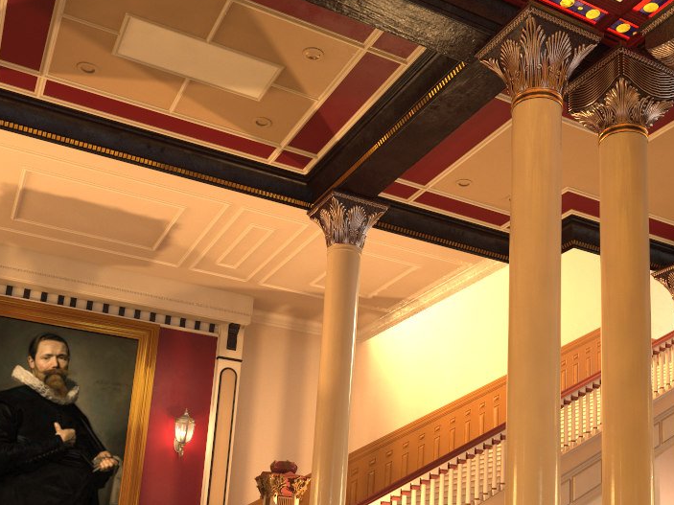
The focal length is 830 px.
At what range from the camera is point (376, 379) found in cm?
1427

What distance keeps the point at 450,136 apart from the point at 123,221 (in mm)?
4617

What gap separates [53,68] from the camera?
7714mm

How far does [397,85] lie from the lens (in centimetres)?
751

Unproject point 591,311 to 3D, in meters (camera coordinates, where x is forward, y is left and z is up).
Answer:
(16.93, -5.24, -1.20)

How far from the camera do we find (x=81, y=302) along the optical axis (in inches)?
488

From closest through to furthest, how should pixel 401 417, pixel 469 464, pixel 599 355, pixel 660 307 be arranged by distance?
1. pixel 469 464
2. pixel 401 417
3. pixel 599 355
4. pixel 660 307

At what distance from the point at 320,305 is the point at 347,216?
468 cm

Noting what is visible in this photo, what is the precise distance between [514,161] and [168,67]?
10.7 ft

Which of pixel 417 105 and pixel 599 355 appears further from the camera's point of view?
pixel 599 355

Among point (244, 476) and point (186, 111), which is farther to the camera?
point (244, 476)

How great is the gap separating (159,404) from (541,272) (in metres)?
8.14

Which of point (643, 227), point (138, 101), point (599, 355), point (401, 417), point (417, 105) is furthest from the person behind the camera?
point (599, 355)

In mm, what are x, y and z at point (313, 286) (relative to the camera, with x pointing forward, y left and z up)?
(12438, 331, -503)

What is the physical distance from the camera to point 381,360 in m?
14.4

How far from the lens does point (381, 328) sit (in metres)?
13.8

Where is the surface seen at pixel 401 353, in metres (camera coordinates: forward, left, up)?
(14.66, -1.16, -1.77)

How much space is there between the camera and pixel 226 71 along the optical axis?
7.55 metres

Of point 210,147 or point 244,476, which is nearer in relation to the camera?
point 210,147

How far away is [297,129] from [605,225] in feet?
10.9

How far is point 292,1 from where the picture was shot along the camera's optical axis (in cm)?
669

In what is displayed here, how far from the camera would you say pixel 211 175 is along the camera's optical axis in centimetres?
882

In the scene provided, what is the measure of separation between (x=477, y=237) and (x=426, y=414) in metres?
5.37
